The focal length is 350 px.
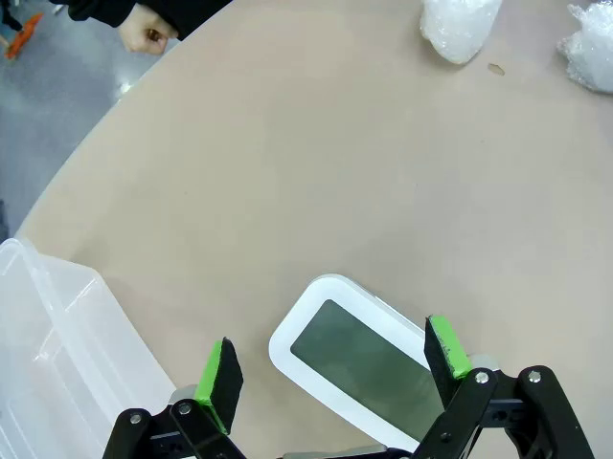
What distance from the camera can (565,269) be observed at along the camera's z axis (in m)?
0.212

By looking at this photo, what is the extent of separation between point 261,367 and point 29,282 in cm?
23.4

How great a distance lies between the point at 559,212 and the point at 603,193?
0.179 feet

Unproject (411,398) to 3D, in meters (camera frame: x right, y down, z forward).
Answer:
(0.062, 0.097, 0.182)

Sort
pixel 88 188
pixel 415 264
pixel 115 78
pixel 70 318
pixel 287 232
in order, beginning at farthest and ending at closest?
pixel 115 78, pixel 88 188, pixel 287 232, pixel 415 264, pixel 70 318

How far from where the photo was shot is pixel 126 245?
0.930 ft

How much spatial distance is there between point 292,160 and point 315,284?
108 millimetres

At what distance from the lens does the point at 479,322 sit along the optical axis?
8.76 inches

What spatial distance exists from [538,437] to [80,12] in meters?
0.616

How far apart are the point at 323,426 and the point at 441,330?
0.531 ft

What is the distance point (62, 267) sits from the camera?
0.711 feet

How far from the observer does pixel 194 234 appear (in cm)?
27.1

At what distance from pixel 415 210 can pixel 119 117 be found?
0.965ft

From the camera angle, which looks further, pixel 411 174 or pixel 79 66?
pixel 79 66

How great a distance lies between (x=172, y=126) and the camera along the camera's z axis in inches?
11.37

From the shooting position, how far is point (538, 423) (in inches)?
2.73

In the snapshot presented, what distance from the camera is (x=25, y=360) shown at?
0.919ft

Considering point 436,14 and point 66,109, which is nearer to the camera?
point 436,14

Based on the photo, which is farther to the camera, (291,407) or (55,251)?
(55,251)

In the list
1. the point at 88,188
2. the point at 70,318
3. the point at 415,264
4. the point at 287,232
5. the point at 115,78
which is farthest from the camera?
the point at 115,78

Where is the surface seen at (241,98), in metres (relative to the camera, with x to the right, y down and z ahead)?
(-0.055, -0.116, 0.279)

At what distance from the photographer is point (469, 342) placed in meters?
0.222

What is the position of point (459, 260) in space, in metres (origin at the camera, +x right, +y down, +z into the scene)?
(0.109, 0.019, 0.231)
